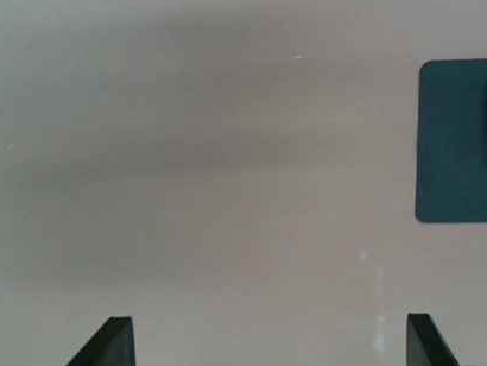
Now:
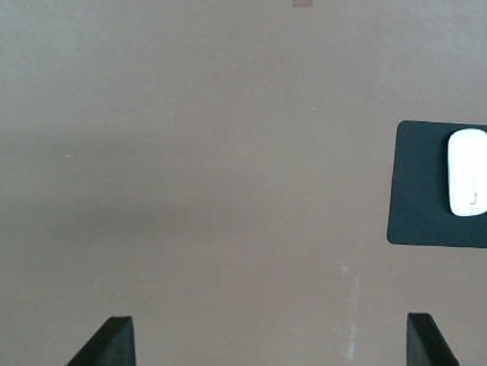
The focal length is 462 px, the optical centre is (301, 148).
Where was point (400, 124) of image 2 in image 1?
[424, 66]
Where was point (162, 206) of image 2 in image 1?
[129, 195]
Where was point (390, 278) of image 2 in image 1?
[422, 263]
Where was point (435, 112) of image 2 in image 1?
[476, 43]
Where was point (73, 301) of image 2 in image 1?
[60, 299]
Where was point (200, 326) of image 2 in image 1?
[200, 320]
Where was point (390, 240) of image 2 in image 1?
[420, 219]
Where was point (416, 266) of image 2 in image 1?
[457, 248]
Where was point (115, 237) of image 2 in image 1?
[86, 232]
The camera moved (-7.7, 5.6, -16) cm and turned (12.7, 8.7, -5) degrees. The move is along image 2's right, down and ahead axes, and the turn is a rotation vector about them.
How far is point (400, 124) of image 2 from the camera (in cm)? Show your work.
In image 1: (424, 66)
Lens distortion: small
Without the rotation = (424, 66) rotated by (-12.7, -8.7, 5) degrees = (352, 178)
Shift in y = 178 - 124 = 54 px
Pixels from centre = 178 - 148 = 30 px
Depth = (focal length · move down - pixels from centre · move ahead) / shift = (462 · 5.6 - 30 · (-16)) / 54 = (2587.2 - (-480)) / 54 = 3067.2 / 54 = 56.8 cm
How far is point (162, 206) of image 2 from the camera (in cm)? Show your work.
In image 1: (129, 195)
Lens distortion: small
Without the rotation = (129, 195) rotated by (-12.7, -8.7, 5) degrees = (24, 290)
Shift in x = 24 - 162 = -138 px
Pixels from centre = 24 - 301 = -277 px
Depth = (focal length · move right - pixels from centre · move ahead) / shift = (462 · (-7.7) - (-277) · (-16)) / (-138) = (-3557.4 - 4432) / (-138) = -7989.4 / (-138) = 57.9 cm
